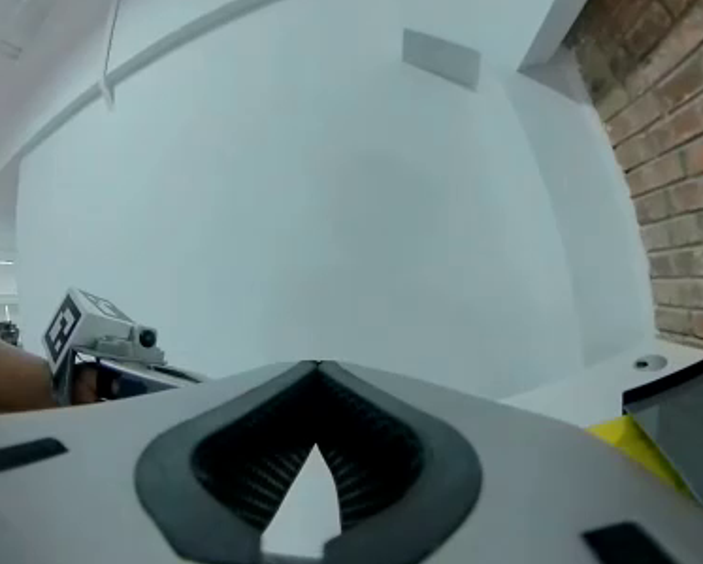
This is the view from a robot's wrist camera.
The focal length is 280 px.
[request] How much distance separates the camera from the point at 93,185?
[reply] From where the picture was taken, the point at 93,185 is about 0.894 m away.
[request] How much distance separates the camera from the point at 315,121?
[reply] From where the picture was taken, the point at 315,121 is about 0.753 m away.
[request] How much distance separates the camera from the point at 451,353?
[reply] From where the picture was taken, the point at 451,353 is about 0.745 m away.
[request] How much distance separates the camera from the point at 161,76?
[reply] From where the picture was taken, the point at 161,76 is about 0.823 m away.
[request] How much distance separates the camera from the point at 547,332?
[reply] From where the picture was taken, the point at 547,332 is about 0.580 m away.
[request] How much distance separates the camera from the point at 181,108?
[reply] From where the picture was taken, the point at 181,108 is about 0.813 m away.
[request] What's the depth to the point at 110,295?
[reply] Seen from the camera, the point at 110,295 lies at a depth of 0.905 m.
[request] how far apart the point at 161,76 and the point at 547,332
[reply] The distance from the point at 161,76 to the point at 547,332 is 1.558 m.
